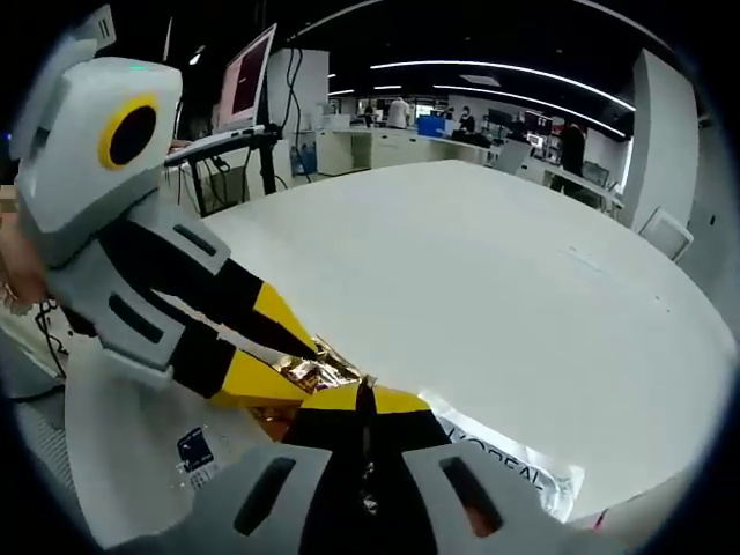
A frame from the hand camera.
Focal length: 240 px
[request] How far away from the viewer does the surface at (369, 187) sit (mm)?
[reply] The surface at (369, 187) sits about 440 mm away.
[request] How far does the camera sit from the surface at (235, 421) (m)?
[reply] About 0.103 m from the camera.
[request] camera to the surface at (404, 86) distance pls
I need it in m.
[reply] Looks like 4.260 m.
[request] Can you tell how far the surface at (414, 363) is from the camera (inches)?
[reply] The camera is 5.5 in from the surface at (414, 363).
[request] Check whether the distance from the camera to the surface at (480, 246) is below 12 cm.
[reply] No.
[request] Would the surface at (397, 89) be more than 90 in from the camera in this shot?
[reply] Yes.
